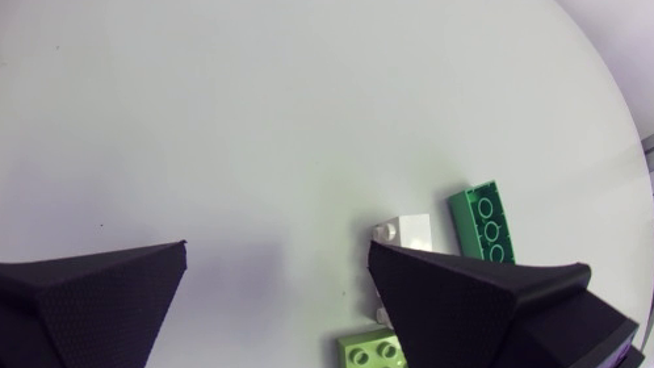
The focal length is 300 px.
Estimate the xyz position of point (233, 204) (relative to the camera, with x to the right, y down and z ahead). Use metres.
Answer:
(-0.054, 0.012, 0.167)

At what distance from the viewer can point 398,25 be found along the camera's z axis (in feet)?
0.765

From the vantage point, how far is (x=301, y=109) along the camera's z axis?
19.2cm

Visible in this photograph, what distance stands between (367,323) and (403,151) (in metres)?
0.113

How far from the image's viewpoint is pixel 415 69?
0.728ft

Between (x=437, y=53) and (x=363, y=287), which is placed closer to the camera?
(x=363, y=287)

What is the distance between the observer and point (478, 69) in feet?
0.790

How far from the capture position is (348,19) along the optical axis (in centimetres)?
22.3

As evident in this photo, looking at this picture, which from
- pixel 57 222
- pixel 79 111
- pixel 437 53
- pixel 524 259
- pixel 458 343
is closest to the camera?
pixel 458 343

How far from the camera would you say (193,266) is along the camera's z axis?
0.503ft

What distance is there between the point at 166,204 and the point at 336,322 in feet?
0.402

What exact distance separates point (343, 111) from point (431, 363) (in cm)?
16.1

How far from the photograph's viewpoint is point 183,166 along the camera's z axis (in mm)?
166

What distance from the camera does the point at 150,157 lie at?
16.3cm

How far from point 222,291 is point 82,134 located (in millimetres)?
147

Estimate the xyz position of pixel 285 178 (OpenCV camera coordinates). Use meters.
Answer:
(-0.025, -0.004, 0.177)

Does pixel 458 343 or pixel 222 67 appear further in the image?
pixel 222 67
